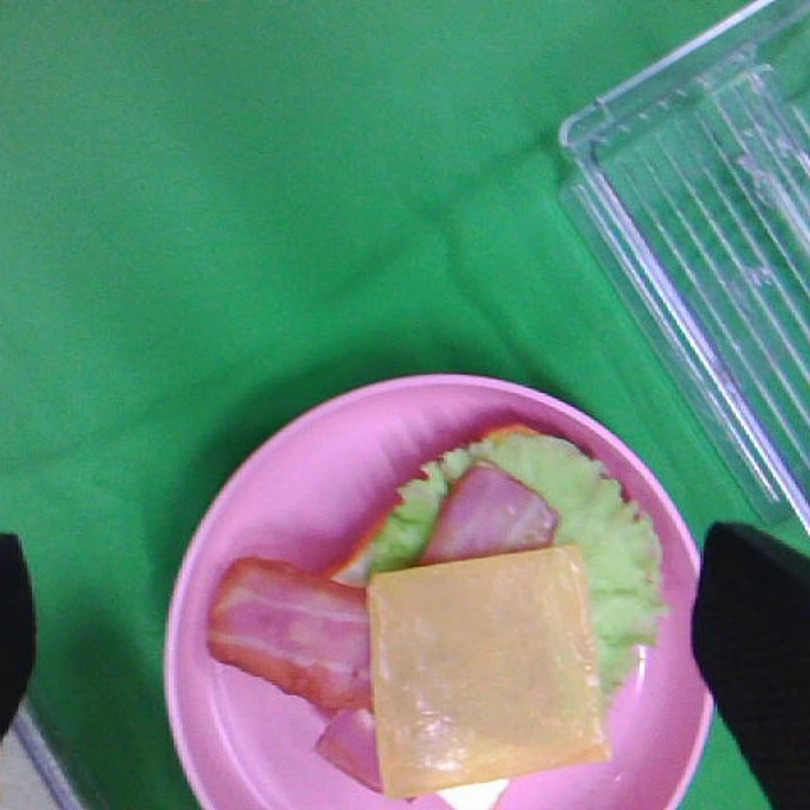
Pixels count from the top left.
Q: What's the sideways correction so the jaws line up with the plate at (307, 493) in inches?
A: 0.8 inches to the left
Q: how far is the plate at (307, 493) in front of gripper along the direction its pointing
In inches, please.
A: 7.5 inches
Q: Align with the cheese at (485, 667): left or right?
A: right
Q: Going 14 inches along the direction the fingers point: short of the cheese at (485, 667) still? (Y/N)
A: N
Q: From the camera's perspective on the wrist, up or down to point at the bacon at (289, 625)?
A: down
